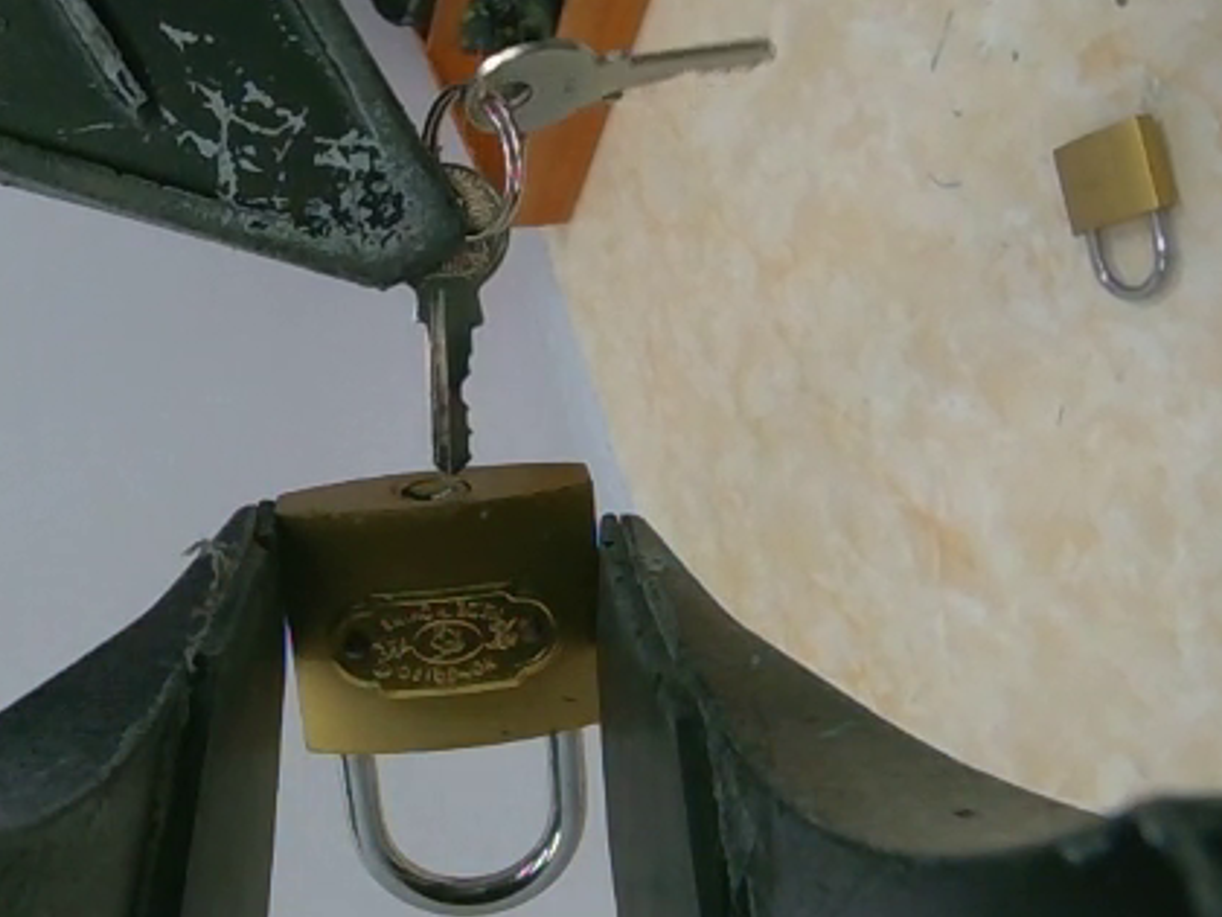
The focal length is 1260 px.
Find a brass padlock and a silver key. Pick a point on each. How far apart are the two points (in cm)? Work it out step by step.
Brass padlock: at (1118, 167), depth ≈ 40.8 cm
Silver key: at (551, 80), depth ≈ 14.0 cm
Gap in the image plane ≈ 21.1 cm
Depth gap = 40.8 - 14.0 = 26.8 cm
Total distance = √(gap in the image plane² + depth gap²) = √(21.1² + 26.8²) = 34.1 cm
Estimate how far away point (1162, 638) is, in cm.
42.7
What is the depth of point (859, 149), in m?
0.545
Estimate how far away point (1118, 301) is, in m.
0.427
